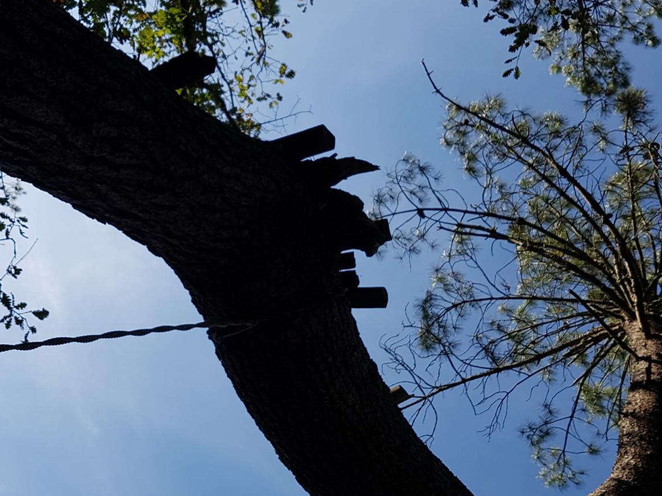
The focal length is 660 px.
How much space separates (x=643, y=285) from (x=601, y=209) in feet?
2.78

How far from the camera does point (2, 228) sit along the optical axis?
5.33 m

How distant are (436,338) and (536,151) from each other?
5.39 feet

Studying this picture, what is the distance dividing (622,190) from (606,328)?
236 cm

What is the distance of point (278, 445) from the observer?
2751mm

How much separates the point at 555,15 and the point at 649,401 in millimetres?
2702

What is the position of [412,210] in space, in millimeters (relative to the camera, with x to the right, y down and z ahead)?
(503, -230, 4353)

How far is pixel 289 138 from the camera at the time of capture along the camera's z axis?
9.50ft

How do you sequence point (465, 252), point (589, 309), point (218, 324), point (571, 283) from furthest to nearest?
point (571, 283) > point (465, 252) > point (589, 309) > point (218, 324)

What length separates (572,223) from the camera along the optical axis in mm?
5888

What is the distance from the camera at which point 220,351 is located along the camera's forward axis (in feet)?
8.83

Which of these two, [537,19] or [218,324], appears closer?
[218,324]

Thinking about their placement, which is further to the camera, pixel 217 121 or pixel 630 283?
pixel 630 283

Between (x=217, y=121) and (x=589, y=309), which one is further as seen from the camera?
(x=589, y=309)

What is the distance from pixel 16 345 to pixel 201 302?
0.96 meters

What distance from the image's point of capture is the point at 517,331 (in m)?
5.68

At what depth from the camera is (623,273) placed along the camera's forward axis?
17.6ft

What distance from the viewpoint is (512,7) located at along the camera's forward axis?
4863 mm

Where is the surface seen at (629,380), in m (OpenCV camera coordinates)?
(1.94, 0.88, 4.63)

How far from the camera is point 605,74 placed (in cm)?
559

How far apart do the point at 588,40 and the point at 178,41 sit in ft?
10.4

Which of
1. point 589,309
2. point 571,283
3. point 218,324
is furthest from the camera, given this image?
point 571,283

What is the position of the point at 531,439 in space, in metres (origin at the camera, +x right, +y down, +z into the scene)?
(1.75, 1.70, 6.07)
